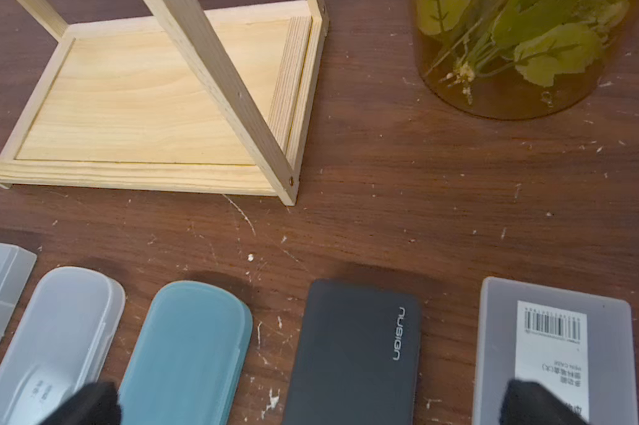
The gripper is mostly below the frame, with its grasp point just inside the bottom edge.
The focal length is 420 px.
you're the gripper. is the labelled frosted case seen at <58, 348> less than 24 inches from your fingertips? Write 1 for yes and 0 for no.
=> 1
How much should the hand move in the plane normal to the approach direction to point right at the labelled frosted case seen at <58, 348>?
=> left: 17.5 centimeters, down: 16.3 centimeters
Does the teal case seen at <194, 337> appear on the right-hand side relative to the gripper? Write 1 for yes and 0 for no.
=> 0
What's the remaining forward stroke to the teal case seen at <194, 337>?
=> 14.3 centimeters
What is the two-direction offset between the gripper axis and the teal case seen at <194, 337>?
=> left: 6.6 centimeters, down: 13.4 centimeters
